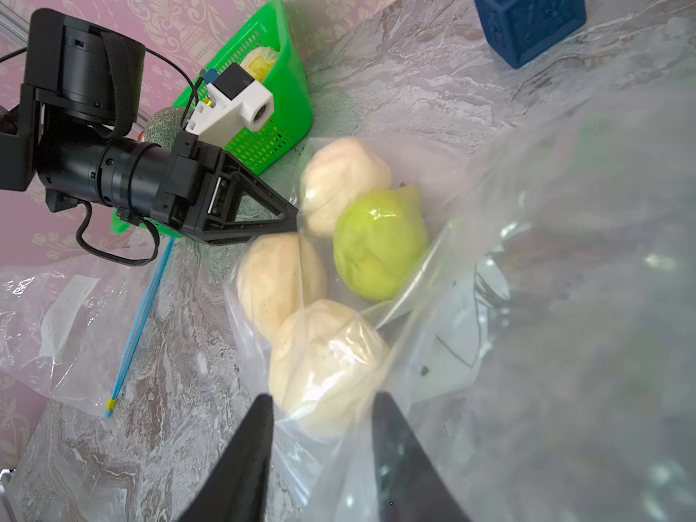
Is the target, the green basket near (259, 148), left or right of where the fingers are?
left
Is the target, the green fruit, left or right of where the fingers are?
right
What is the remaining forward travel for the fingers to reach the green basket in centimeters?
36.3
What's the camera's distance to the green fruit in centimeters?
21.1
